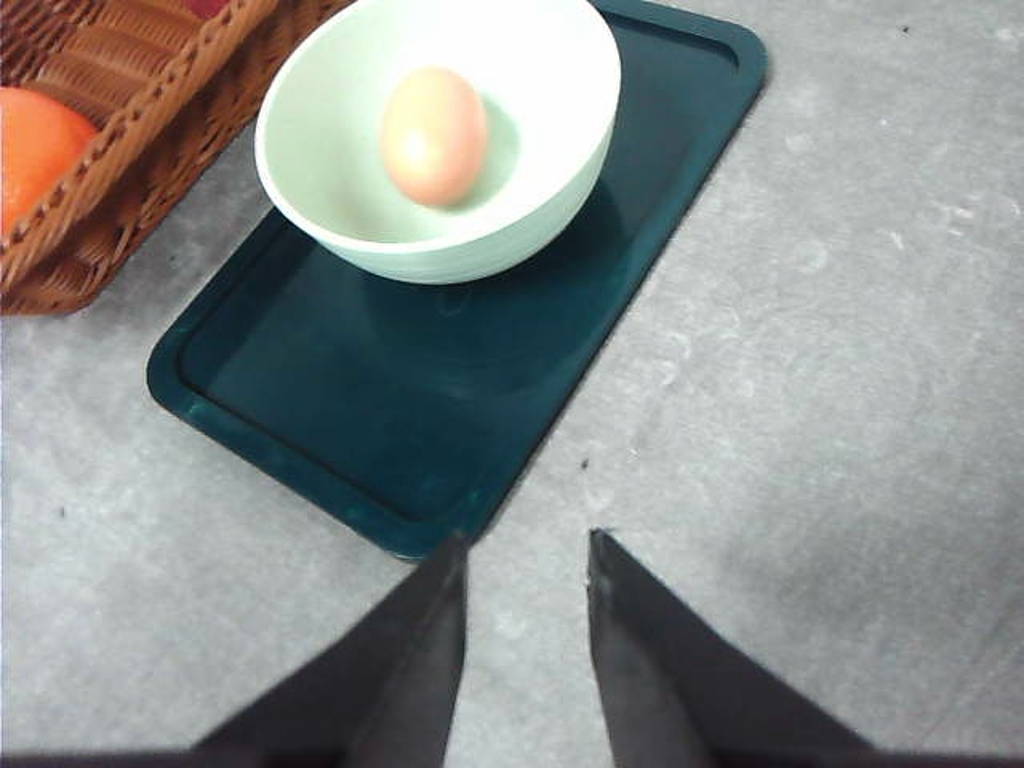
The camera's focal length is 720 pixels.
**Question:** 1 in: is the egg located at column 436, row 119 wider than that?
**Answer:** yes

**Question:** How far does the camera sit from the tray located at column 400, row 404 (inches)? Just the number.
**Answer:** 10.8

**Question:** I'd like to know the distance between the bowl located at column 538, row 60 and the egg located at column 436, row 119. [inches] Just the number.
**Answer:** 1.9

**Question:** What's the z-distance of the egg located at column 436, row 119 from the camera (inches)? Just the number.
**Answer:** 11.0

